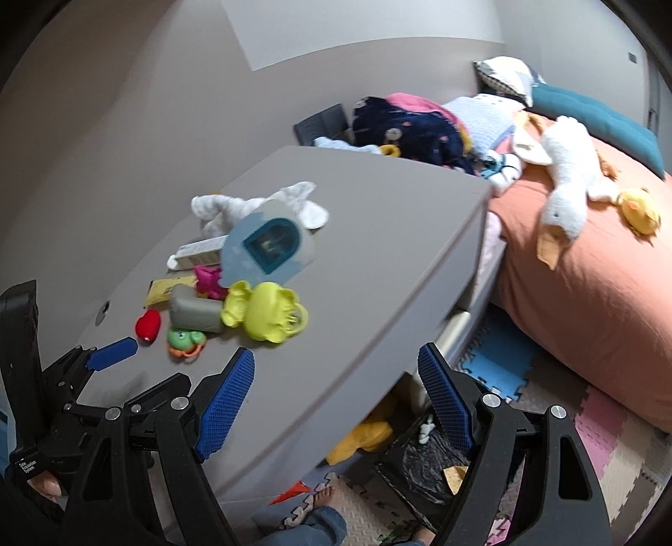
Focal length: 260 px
For this image, determine the depth of the black bag seen at (x=420, y=466). Measure in centimeters. Format: JSON
=> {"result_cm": 63.8}
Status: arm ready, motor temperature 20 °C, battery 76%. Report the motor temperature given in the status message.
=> 20 °C
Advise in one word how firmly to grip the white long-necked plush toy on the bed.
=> Gently
how about the spot seen at (x=456, y=477), is it farther than 43 cm from the camera
Format: JSON
=> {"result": true}
farther from camera: pixel (x=370, y=94) than pixel (x=170, y=410)? Format: JSON
=> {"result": true}
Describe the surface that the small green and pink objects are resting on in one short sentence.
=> They are on a smooth grey tabletop.
In this image, which is closer: the spot seen at (x=458, y=332) or pixel (x=324, y=222)? Format: JSON
=> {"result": "pixel (x=324, y=222)"}
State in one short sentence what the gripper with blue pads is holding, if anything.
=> The gripper is open and isn't holding anything.
